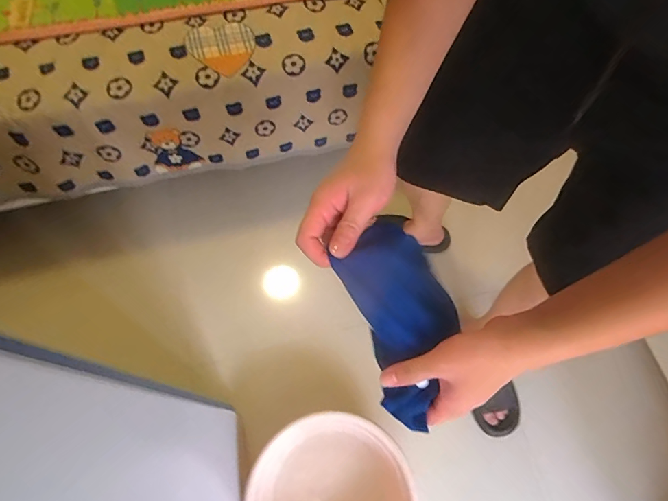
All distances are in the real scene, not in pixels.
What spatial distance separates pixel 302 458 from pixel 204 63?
0.97 meters

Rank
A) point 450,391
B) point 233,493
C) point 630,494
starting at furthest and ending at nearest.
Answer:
point 630,494 → point 233,493 → point 450,391

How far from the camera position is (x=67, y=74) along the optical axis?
2.901ft

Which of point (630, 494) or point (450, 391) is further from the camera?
point (630, 494)

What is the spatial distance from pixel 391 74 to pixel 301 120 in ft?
2.24

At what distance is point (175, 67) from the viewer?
89.7cm

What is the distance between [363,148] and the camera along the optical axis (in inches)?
15.15

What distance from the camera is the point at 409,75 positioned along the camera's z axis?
15.79 inches

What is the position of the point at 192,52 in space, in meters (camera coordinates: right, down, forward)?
(-0.322, -0.450, 0.914)

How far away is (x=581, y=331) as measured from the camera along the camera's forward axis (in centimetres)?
32.8

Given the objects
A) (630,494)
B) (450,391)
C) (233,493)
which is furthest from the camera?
(630,494)

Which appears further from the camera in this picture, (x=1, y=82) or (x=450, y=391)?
(x=1, y=82)

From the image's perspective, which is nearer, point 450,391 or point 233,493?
point 450,391

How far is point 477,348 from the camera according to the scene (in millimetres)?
357

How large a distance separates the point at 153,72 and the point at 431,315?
0.83m

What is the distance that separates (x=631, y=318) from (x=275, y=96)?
0.85 m

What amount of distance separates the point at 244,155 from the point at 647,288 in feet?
3.20

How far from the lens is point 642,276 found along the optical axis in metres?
0.32

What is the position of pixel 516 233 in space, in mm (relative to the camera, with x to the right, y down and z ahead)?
(421, -39, 925)

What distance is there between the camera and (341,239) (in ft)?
1.20

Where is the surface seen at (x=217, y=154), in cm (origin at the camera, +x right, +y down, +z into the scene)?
(-31.3, -25.7, 108.0)

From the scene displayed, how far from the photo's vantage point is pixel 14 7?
95.2 centimetres

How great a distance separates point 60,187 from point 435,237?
3.302 ft
